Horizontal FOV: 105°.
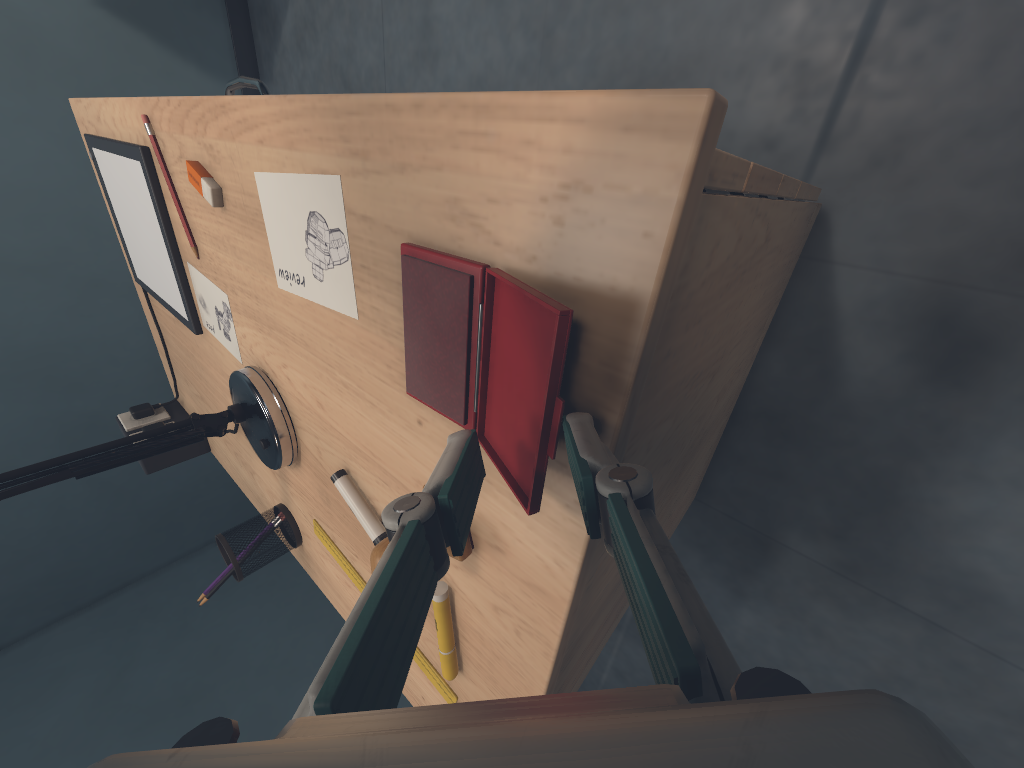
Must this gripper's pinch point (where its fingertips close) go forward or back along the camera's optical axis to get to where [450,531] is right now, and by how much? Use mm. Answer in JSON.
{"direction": "back", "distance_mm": 35}

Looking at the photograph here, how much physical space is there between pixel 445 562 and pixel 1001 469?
0.97 metres

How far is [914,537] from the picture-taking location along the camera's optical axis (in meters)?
0.75

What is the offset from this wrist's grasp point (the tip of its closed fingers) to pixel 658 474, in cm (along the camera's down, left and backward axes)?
(6.2, -15.1, -25.1)

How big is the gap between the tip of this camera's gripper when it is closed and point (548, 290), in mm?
87

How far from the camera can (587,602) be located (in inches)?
15.02

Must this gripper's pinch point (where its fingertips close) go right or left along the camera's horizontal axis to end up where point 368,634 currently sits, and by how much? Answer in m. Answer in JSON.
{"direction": "left", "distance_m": 0.034}

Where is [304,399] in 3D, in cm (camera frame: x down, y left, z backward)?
(1.8, 24.1, -46.1)

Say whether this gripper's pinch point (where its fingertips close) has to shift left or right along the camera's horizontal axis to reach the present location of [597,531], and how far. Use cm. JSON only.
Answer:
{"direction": "right", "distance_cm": 2.4}

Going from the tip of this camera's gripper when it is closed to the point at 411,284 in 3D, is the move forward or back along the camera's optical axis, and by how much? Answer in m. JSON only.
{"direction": "forward", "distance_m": 0.080}

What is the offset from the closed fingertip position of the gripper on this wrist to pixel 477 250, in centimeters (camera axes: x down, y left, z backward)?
(-10.8, 2.3, -5.1)

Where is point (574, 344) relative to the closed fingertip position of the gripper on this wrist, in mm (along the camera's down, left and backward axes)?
(-54, -27, -30)

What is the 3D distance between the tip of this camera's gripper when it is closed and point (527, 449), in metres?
0.04

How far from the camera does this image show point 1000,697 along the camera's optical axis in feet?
2.42

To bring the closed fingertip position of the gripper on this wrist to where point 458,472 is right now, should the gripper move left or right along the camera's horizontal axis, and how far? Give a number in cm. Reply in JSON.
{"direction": "left", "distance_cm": 2.4}

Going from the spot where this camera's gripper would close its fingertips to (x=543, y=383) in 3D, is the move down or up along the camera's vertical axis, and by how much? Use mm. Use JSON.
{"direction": "up", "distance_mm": 34}

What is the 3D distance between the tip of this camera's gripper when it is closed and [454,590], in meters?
0.26

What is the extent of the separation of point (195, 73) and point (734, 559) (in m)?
2.49

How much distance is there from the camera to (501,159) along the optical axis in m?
0.19

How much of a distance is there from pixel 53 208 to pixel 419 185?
6.613ft
